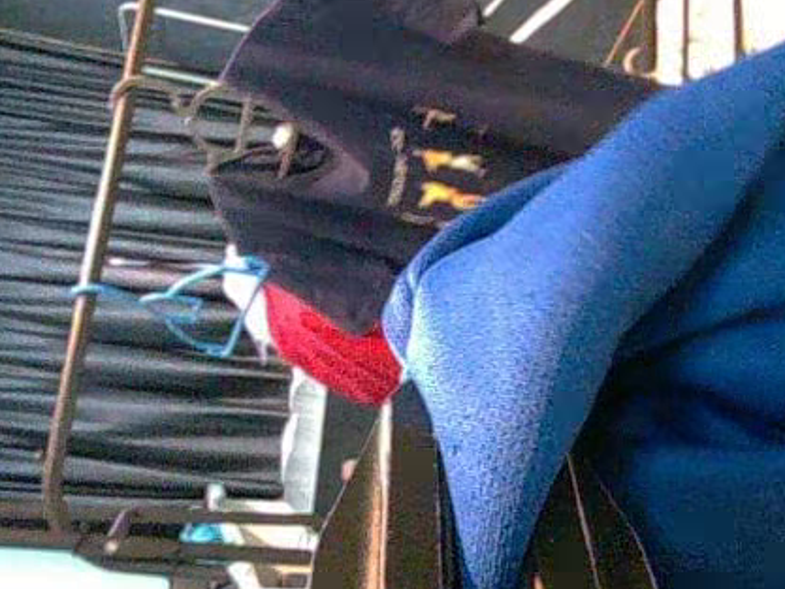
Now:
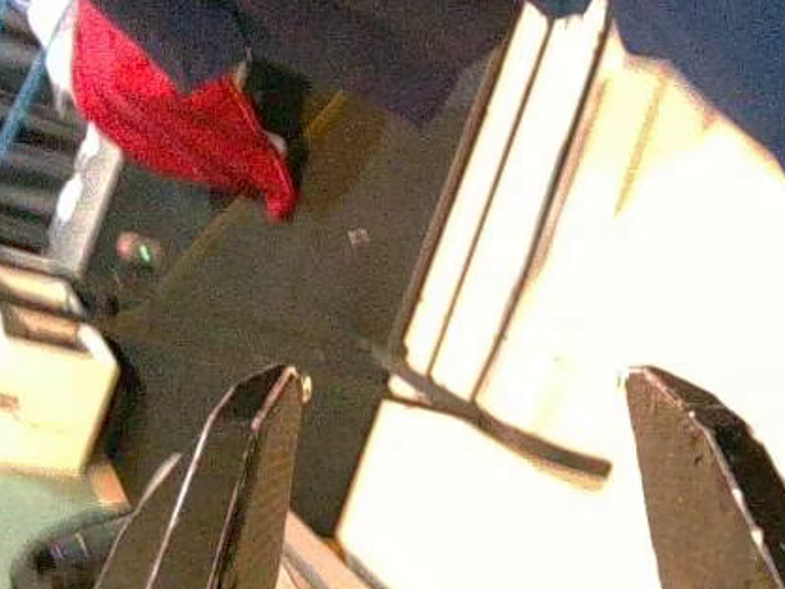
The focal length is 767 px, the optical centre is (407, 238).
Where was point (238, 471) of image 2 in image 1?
on the gripper
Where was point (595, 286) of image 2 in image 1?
out of view
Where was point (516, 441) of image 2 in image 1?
out of view
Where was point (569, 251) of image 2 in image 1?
hidden
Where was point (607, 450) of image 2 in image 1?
out of view
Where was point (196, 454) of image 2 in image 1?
on the gripper
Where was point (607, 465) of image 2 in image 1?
out of view
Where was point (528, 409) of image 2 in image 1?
out of view
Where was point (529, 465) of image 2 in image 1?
out of view
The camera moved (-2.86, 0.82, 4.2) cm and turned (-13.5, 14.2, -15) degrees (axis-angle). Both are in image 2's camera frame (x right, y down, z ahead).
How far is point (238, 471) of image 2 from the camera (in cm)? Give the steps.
In image 1: it moves with the camera, so can't triangulate
Depth ≈ 8.2 cm
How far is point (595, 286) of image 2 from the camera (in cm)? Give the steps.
In image 1: out of view, so can't triangulate
Depth ≈ 102.7 cm
